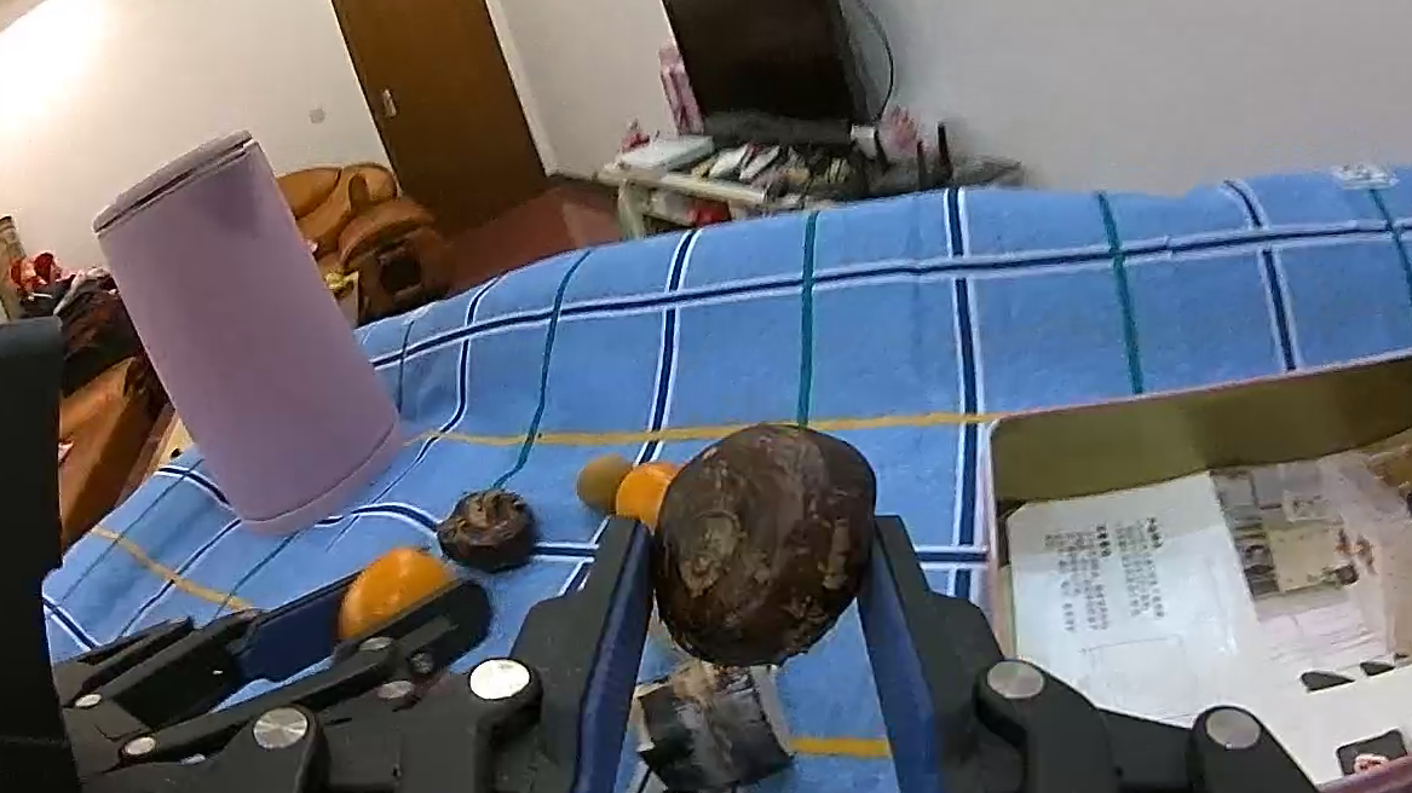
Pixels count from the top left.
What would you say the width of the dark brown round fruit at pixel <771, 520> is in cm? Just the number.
3.4
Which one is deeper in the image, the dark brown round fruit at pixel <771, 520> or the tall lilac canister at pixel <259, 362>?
tall lilac canister
